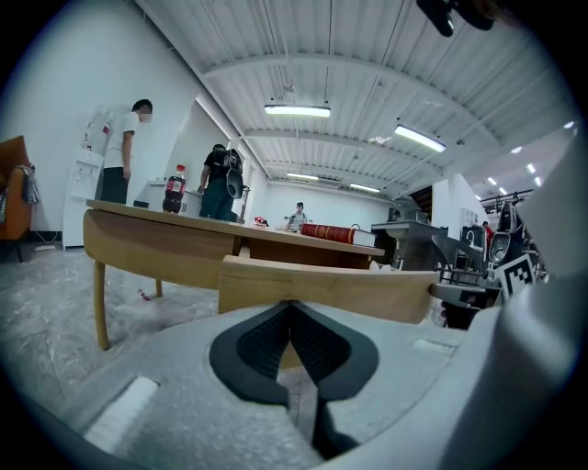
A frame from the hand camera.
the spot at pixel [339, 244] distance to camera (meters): 0.28
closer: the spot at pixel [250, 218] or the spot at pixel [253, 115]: spot at pixel [253, 115]
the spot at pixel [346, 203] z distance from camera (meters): 5.12
